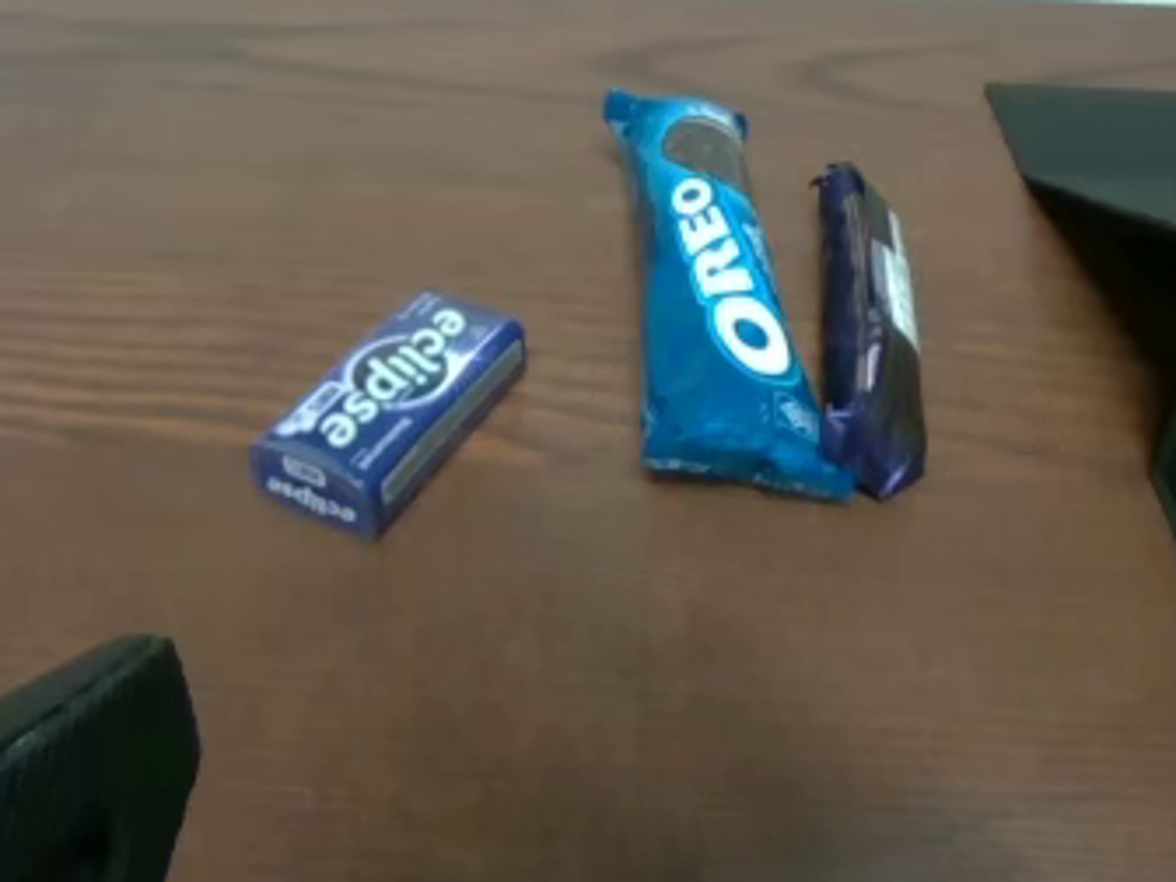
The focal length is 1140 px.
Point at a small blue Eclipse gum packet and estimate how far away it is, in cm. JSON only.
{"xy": [351, 453], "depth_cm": 29.4}
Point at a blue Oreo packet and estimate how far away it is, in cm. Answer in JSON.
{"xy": [733, 421], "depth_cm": 30.0}
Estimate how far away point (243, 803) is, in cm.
24.3
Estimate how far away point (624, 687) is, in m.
0.27
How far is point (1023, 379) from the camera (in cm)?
36.5
